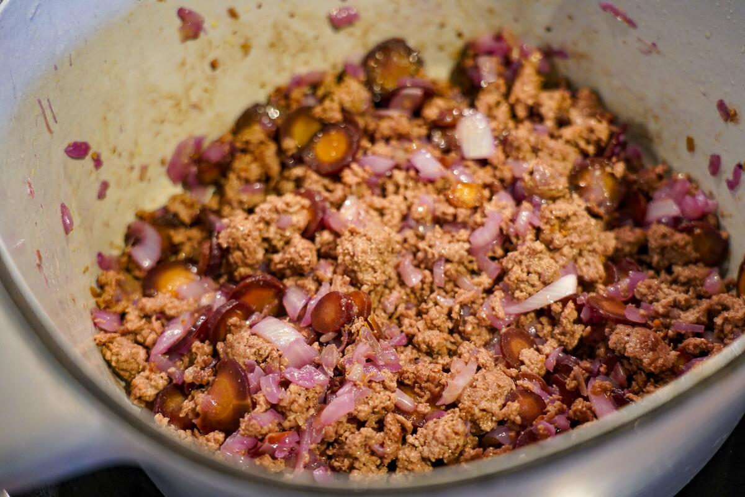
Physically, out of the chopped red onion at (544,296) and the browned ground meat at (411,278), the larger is the browned ground meat.
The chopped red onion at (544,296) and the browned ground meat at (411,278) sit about 5cm from each other.
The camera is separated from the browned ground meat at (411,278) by 36cm.
